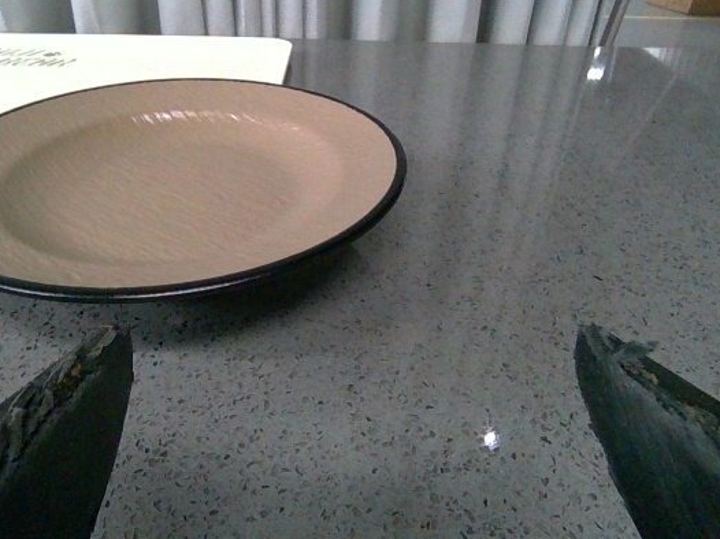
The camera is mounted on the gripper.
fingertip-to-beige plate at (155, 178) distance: 222 millimeters
